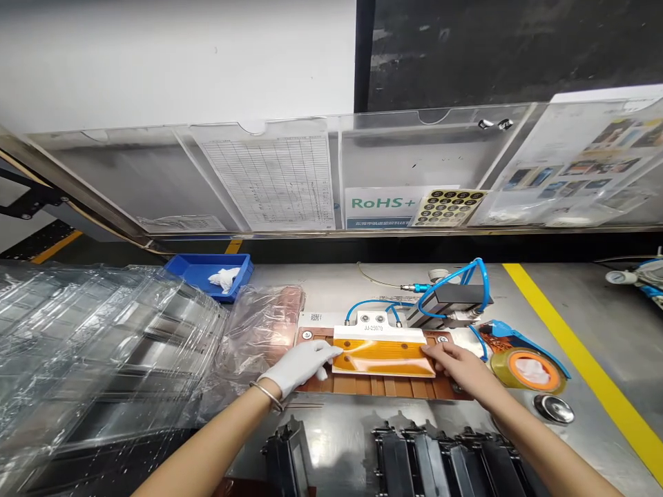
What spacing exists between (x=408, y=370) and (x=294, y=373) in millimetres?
188

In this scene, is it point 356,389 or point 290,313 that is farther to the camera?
point 290,313

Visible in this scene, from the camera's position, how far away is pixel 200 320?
1.417ft

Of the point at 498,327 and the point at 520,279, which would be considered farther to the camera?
the point at 520,279

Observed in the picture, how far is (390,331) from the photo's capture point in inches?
16.57

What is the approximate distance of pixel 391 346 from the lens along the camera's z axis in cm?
39.4

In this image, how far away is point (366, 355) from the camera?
380 mm

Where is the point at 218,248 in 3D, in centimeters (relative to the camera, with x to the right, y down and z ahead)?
(-98.1, 0.3, 187.2)

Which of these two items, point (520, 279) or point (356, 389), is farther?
point (520, 279)

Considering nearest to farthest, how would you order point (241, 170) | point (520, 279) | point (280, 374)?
1. point (280, 374)
2. point (241, 170)
3. point (520, 279)

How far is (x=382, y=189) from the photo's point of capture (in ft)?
1.39

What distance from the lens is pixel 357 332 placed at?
41.6 cm

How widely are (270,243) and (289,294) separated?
119.9cm

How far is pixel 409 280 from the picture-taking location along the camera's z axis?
61.6 centimetres

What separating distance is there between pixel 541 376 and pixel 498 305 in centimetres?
20.4

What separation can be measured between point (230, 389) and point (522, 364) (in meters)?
0.56

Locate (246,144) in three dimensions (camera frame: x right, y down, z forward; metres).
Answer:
(-0.136, -0.220, 0.346)

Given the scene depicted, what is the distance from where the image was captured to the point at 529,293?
59.7 cm

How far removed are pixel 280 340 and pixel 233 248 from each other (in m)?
1.57

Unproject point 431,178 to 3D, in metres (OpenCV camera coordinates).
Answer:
(0.181, -0.167, 0.399)

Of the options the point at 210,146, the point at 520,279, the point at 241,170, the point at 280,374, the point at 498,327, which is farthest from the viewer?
the point at 520,279

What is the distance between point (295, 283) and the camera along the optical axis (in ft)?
2.05

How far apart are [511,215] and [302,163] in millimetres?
436
